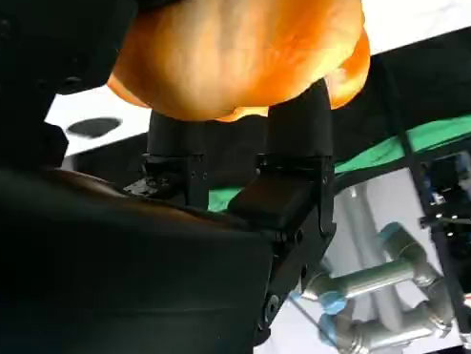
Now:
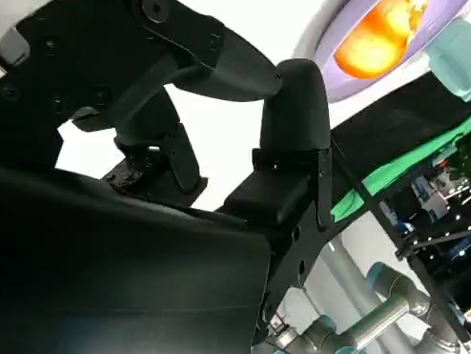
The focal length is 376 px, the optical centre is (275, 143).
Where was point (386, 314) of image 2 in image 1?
[387, 274]
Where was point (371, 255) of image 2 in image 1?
[391, 213]
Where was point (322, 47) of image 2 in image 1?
out of view
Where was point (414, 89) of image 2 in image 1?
out of view
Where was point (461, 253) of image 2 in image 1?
out of view
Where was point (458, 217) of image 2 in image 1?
out of view
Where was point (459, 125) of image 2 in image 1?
out of view
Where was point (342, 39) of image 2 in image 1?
out of view
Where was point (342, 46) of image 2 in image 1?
out of view
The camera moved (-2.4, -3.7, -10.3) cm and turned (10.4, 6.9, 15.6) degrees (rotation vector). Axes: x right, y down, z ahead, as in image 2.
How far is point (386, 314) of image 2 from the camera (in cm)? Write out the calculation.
In image 1: (387, 274)
Lens distortion: small
Without the rotation = (387, 274) rotated by (-10.4, -6.9, -15.6) degrees = (387, 318)
Parallax in y = 318 - 314 = 4 px, too small to triangulate
Depth ≈ 128.9 cm
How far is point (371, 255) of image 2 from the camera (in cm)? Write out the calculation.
In image 1: (391, 213)
Lens distortion: small
Without the rotation = (391, 213) rotated by (-10.4, -6.9, -15.6) degrees = (371, 254)
Parallax in y = 254 - 255 = -1 px, too small to triangulate
Depth ≈ 177.7 cm
